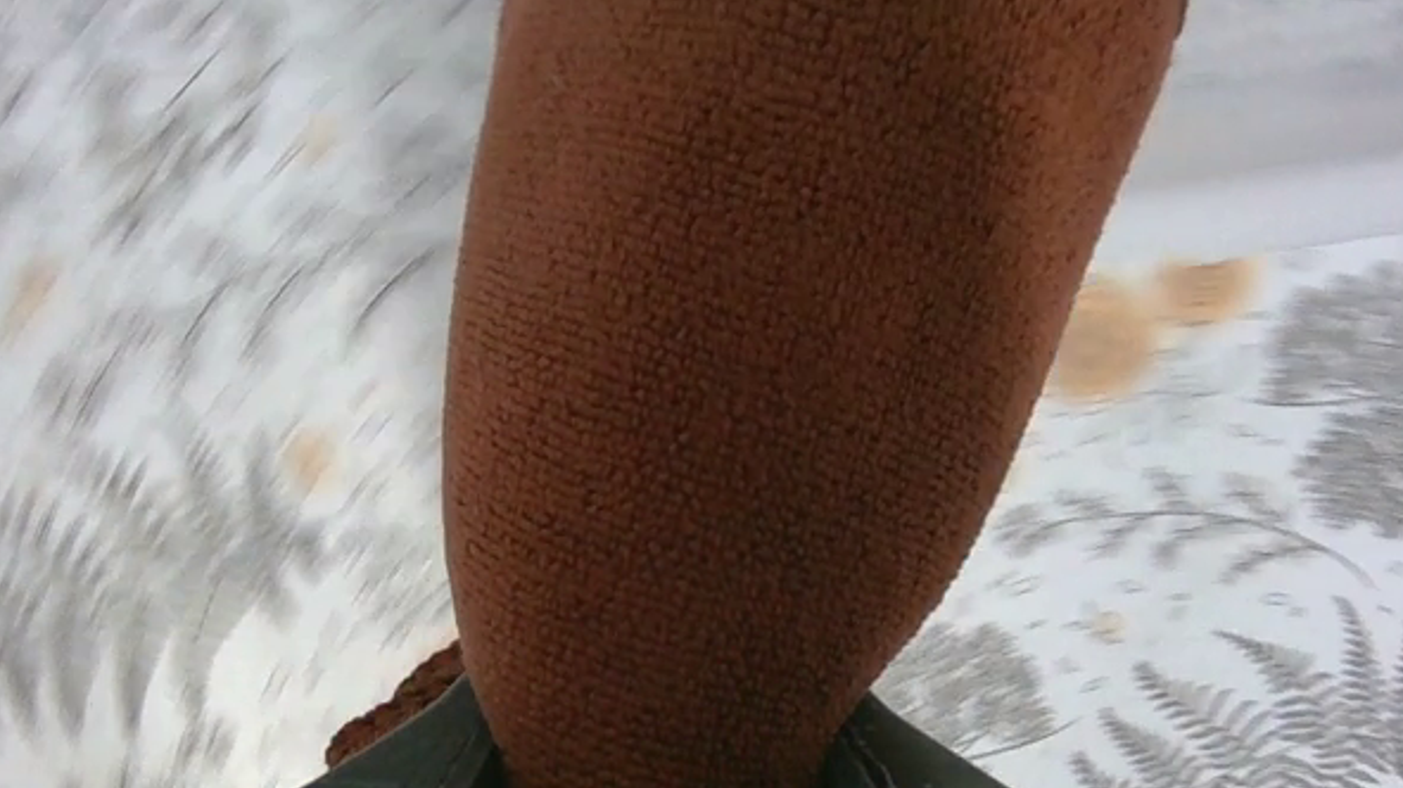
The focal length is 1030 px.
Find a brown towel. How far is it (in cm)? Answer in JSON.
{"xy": [810, 131], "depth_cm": 7.8}
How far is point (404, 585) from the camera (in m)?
0.333
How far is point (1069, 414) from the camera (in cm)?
33.5
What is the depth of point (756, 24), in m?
0.077
